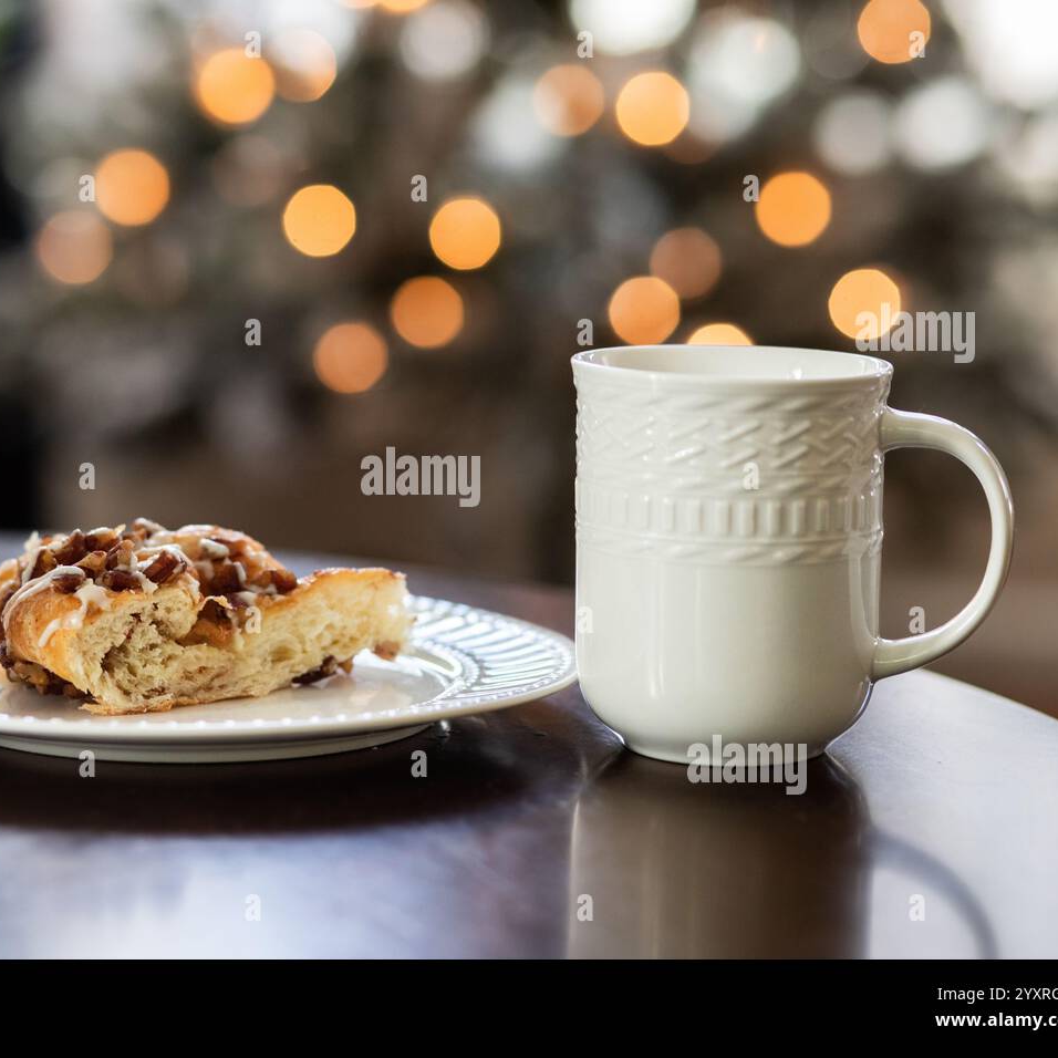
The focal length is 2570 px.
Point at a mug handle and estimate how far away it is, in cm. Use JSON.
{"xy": [997, 537], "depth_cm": 70.2}
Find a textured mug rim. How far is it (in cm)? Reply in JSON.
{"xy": [728, 382], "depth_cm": 67.2}
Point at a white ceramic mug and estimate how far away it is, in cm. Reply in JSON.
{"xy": [745, 540], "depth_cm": 67.9}
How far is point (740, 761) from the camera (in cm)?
69.3
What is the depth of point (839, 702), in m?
0.69
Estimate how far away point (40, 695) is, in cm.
71.9
